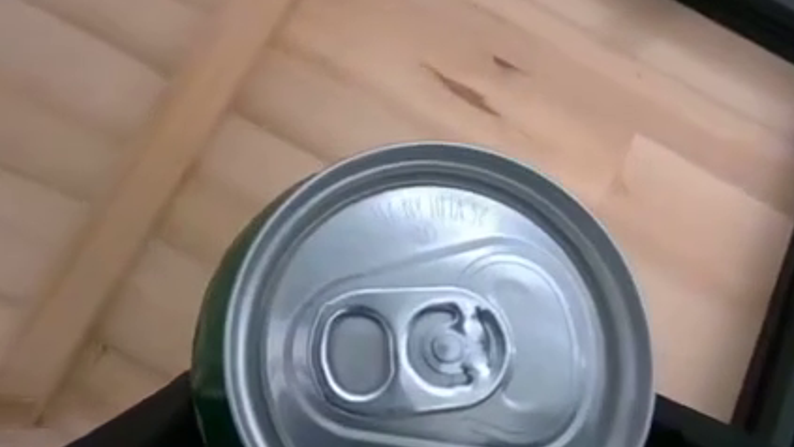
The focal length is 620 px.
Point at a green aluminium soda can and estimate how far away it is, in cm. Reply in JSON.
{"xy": [421, 376], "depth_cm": 7.8}
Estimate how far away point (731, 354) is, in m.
0.213
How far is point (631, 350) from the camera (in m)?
0.082
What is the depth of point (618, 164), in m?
0.223
